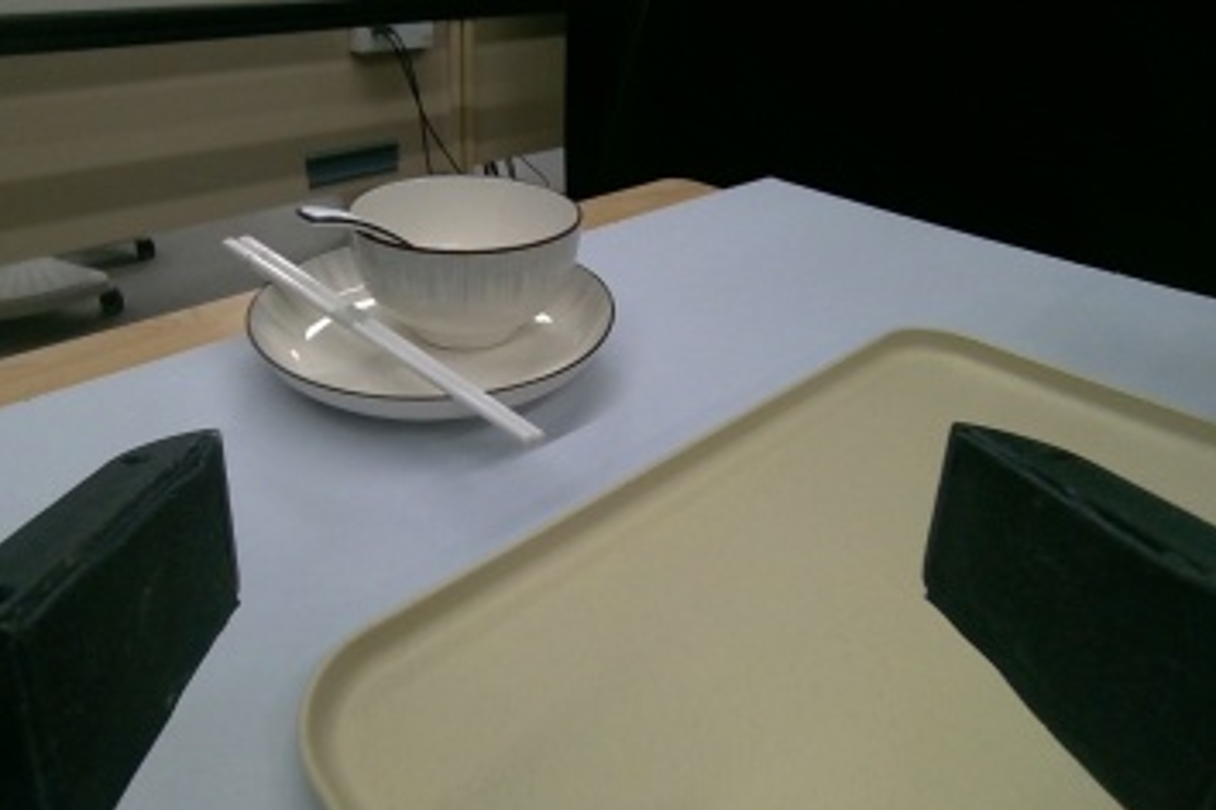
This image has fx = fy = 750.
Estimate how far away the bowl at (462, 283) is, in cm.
34.8
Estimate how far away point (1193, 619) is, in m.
0.061
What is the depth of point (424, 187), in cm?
40.2
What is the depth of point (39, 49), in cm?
86.4
